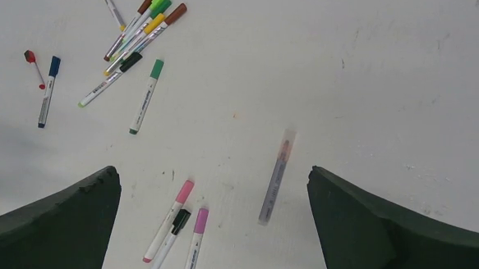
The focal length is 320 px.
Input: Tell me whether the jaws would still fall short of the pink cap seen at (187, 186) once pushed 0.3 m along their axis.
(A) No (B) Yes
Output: A
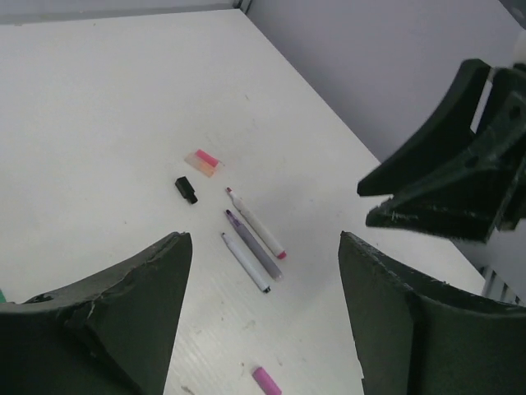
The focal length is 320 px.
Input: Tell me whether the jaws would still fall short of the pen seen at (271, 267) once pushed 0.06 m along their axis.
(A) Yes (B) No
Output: A
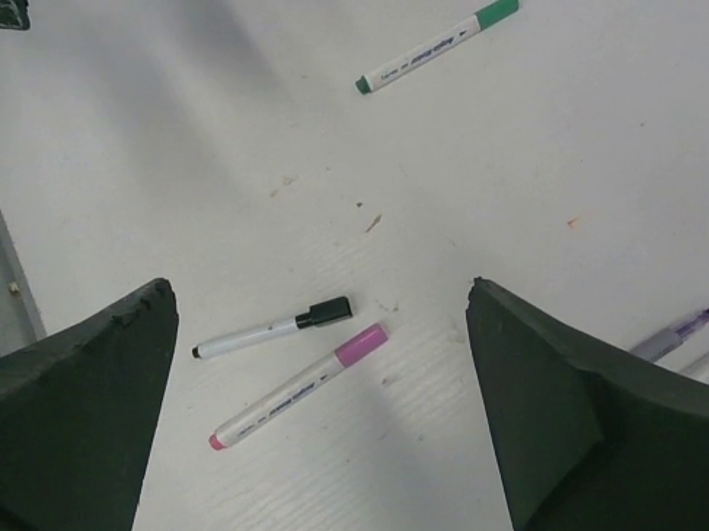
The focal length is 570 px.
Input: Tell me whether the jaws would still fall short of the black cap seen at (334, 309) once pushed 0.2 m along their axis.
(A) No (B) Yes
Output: A
